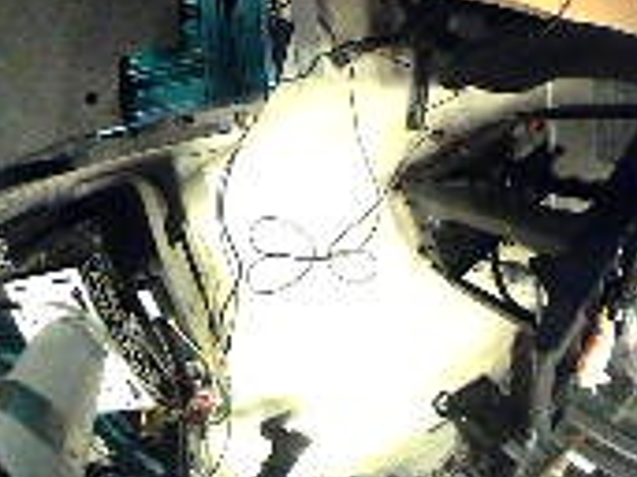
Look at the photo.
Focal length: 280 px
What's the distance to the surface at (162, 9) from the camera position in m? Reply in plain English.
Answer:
Depth: 0.149 metres.
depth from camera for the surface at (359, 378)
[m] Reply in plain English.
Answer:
The depth is 1.497 metres.
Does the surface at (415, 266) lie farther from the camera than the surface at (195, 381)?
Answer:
Yes
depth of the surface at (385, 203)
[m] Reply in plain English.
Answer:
Depth: 1.188 metres.
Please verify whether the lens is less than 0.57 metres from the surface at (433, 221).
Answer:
No
